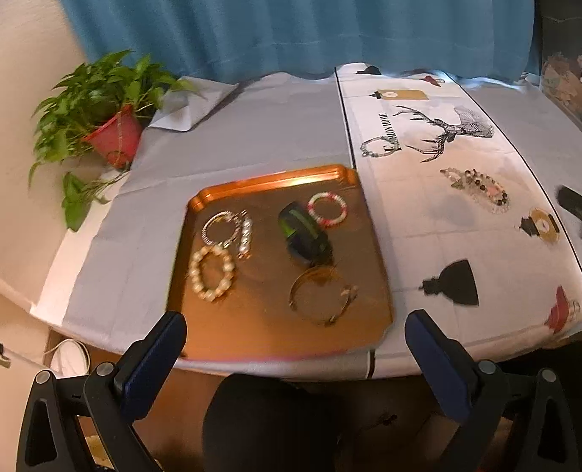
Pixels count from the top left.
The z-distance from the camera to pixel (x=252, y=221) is 13.8 inches.
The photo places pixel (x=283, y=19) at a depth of 19.0 inches.
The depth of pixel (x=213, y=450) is 7.6 inches.
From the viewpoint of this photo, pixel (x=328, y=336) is 9.5 inches away.
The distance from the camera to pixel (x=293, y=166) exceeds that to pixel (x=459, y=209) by 4.5 inches.
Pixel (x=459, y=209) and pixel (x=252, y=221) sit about 11.0 inches from each other.
